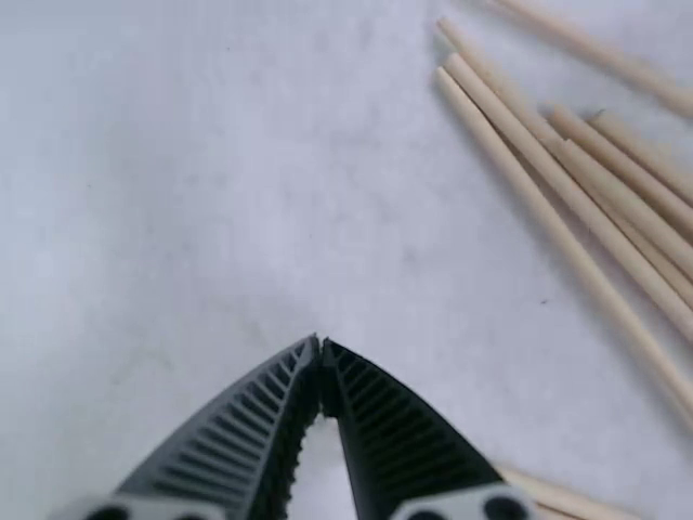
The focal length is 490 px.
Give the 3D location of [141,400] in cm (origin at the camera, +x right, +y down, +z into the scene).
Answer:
(-7.6, 5.2, 18.1)

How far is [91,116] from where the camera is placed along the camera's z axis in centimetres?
20.2

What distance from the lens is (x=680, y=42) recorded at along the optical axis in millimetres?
155

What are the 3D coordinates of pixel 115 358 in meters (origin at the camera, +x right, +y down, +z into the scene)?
(-0.088, 0.037, 0.186)

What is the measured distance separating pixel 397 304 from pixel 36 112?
17.5 cm

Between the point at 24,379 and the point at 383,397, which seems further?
the point at 24,379

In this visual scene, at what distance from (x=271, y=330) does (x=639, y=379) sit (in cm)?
11.8

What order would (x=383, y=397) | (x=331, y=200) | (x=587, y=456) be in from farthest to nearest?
(x=331, y=200) > (x=587, y=456) > (x=383, y=397)

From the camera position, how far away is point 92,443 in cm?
18.4

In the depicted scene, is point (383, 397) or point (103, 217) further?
point (103, 217)

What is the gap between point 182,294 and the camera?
18.3cm

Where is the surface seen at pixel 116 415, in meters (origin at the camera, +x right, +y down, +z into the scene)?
(-0.086, 0.058, 0.183)

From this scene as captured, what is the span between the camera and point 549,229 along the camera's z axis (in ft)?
0.515

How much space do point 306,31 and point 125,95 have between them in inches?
3.11

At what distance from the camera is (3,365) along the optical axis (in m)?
0.197

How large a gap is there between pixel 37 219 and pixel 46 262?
0.063 ft

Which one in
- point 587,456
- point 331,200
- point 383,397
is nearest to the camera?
point 383,397

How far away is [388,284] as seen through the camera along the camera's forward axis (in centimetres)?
16.7

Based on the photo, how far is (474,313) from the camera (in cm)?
15.9

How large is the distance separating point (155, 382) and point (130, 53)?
13.3 cm

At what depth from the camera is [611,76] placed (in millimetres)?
159

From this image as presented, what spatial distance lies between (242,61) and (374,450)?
156mm
